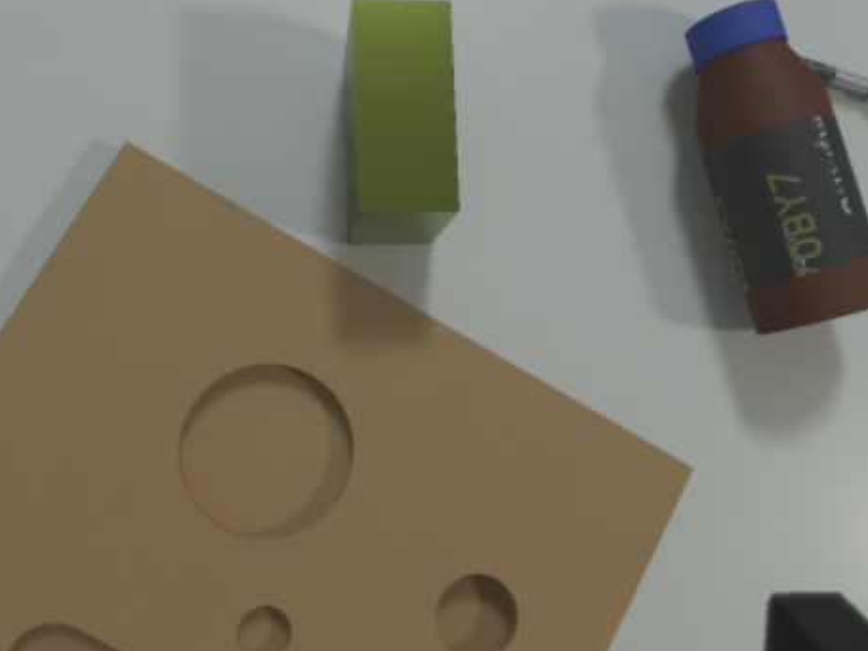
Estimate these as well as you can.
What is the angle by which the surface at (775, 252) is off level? ~54 degrees.
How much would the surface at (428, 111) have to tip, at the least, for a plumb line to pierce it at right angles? ~0 degrees.
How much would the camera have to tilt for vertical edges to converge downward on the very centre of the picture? ~10 degrees.
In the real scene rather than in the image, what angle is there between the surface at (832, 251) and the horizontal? ~11 degrees.
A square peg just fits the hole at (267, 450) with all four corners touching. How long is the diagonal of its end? ~5.2 cm.
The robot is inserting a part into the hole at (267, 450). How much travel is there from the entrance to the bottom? ~0.7 cm.
